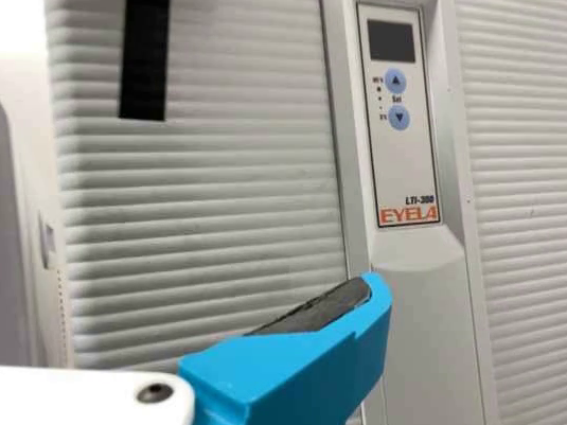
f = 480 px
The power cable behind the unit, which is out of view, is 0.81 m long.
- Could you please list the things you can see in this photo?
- I can see a blue gripper finger with a dark pad, ribbed white panels, a black strip, and a control panel with a display and two blue buttons.
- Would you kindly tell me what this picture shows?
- It shows a blue gripper finger in front of a pale EYELA appliance with ribbed panels and a small control panel.
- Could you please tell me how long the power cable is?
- It is 0.81 m long.
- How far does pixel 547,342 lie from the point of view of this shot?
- 186 mm.
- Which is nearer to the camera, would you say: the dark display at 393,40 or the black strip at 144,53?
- The black strip.
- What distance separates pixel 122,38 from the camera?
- 156 mm.
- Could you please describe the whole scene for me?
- A pale appliance with ribbed surfaces fills most of the view, and a narrow control panel with a dark display and two blue arrow buttons is set into it. A blue gripper finger with a dark pad reaches in from the bottom, next to a white part with a dark screw or hole. A black strip hangs down at the upper left.
